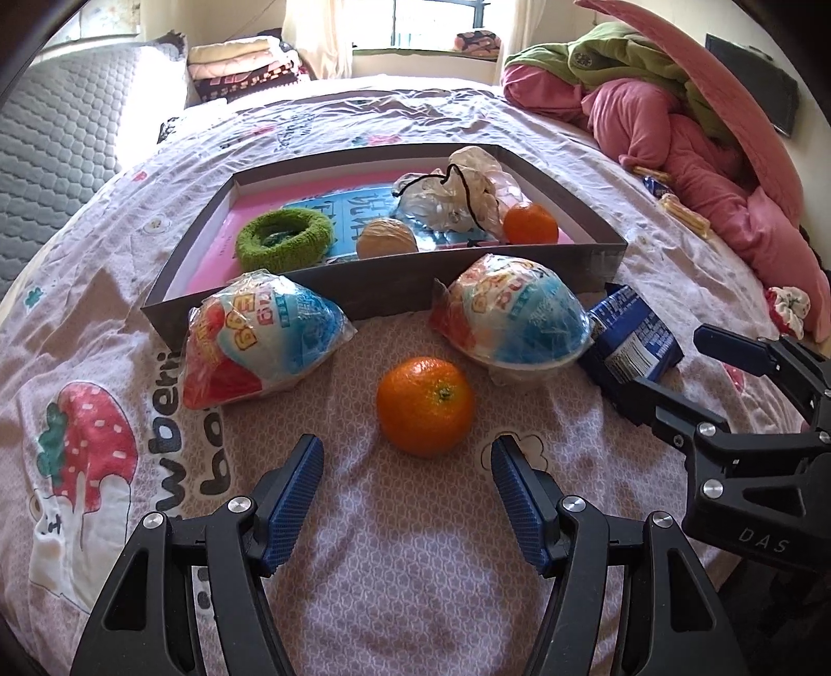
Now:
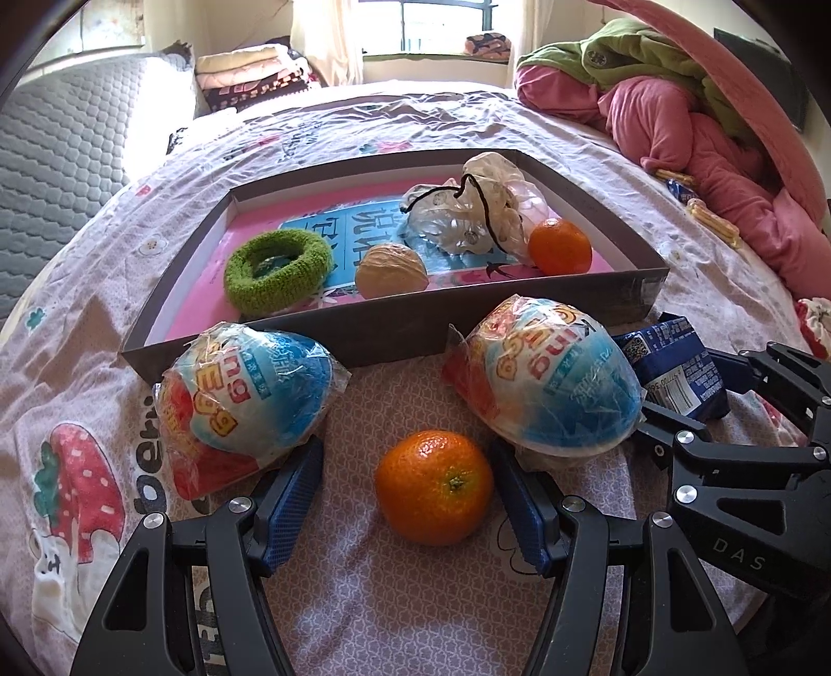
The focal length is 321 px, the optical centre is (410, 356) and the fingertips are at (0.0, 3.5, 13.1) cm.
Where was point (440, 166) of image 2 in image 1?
[427, 158]
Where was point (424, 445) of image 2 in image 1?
[417, 364]
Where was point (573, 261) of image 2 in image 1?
[540, 238]
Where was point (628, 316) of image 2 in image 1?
[589, 285]
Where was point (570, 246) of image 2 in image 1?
[539, 225]
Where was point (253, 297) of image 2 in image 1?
[267, 261]
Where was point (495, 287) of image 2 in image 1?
[472, 251]
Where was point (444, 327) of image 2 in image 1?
[431, 282]
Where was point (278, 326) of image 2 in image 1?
[295, 280]
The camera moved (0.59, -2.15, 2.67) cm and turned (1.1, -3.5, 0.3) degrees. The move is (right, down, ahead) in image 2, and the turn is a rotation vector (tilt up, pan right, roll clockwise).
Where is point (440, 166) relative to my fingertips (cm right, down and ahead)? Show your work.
Match in image 1: (427, 158)
Lens distortion: too large to triangulate
Estimated depth ≈ 27.7 cm
Right of the camera ≈ 3.0 cm
Down from the camera ≈ -18.8 cm
Offset = (right, down, depth) - fingertips = (3.0, -18.8, 27.7) - (0.0, 3.5, 13.1) = (3.0, -22.3, 14.6) cm
Would closing now pinch that exact spot? no
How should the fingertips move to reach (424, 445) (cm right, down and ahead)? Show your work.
Match in image 1: (417, 364)
Lens distortion: small
Without the rotation = (417, 364) rotated by (-1.1, 3.5, -0.3) degrees = (437, 370)
Parallax in y = 370 - 445 = -75 px
Pixels from centre = 370 - 356 = 14 px
Depth = (focal length · move down - pixels from centre · move ahead) / parallax = (321 · (-2.15) - 14 · 2.67) / (-75) = (-690.15 - 37.38) / (-75) = -727.53 / (-75) = 9.7 cm
Right of the camera = (x - centre x) · depth / focal length = (424 - 410) · 9.7 / 321 = 0.4 cm
Down from the camera = (y - centre y) · depth / focal length = (445 - 356) · 9.7 / 321 = 2.7 cm
Offset = (right, down, depth) - fingertips = (0.4, 2.7, 9.7) - (0.0, 3.5, 13.1) = (0.4, -0.8, -3.4) cm
Would closing now pinch that exact spot? maybe
